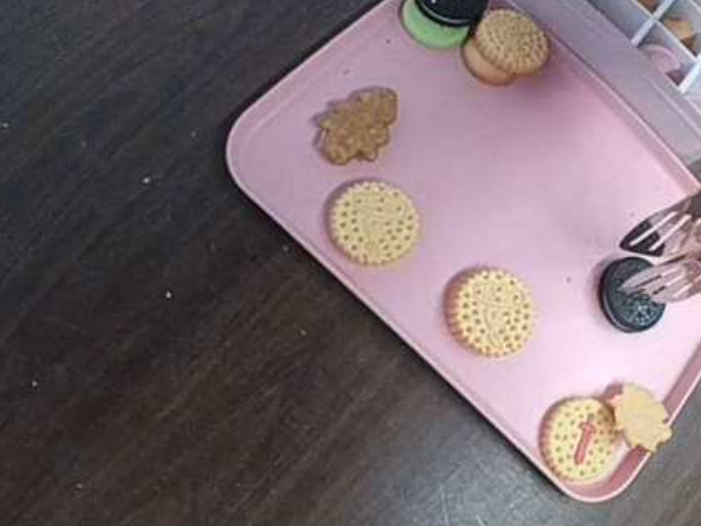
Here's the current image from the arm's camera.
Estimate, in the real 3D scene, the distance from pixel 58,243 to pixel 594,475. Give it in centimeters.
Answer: About 33.4 cm.
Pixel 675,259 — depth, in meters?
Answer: Around 0.244 m.
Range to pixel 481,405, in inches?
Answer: That's 11.0 in.
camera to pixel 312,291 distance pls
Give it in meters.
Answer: 0.299 m.
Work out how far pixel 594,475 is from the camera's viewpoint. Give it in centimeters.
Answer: 28.1 cm, roughly.
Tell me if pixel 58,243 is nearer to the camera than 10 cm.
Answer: no
